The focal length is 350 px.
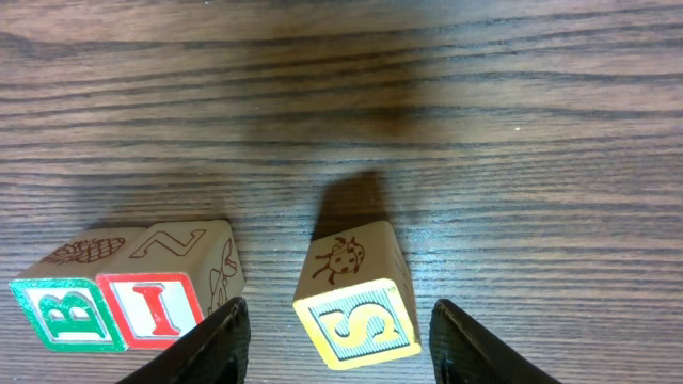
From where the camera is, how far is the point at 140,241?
11.4 cm

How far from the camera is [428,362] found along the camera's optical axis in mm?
142

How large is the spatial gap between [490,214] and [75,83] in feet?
0.455

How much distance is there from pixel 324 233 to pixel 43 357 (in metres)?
0.158

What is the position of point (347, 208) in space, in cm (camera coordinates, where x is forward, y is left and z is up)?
(11.6, -0.3, -0.6)

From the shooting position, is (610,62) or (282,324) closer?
(610,62)

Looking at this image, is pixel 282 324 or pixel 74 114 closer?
pixel 74 114

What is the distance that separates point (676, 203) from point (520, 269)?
1.93 inches

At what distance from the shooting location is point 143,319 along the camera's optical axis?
105 millimetres

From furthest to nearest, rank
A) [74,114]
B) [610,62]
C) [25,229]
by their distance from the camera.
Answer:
[25,229]
[74,114]
[610,62]

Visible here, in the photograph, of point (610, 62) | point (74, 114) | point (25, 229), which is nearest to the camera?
point (610, 62)

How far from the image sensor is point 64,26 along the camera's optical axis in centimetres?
10.1

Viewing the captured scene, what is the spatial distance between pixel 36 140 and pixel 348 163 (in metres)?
0.107

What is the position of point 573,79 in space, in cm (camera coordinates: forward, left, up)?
(9.4, -6.4, 3.1)

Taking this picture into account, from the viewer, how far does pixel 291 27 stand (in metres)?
0.095

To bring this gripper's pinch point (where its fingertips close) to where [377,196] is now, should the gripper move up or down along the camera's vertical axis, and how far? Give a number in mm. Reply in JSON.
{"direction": "up", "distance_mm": 33}

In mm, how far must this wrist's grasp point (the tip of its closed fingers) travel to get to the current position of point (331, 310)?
2

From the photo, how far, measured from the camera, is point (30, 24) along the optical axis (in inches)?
3.99

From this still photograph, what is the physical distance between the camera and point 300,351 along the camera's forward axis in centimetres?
14.7

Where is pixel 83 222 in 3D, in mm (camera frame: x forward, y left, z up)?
(129, 96, -12)

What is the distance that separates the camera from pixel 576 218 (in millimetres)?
110

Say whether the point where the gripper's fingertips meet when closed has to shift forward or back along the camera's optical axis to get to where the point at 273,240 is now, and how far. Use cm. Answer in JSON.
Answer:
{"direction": "forward", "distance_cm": 3.0}

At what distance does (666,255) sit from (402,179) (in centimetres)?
9.1

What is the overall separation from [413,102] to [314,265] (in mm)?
57

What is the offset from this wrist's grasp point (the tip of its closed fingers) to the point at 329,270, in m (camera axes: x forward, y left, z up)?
(0.007, 0.003, 0.011)

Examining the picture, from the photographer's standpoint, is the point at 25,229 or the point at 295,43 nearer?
the point at 295,43

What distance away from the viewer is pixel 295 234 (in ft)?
0.402
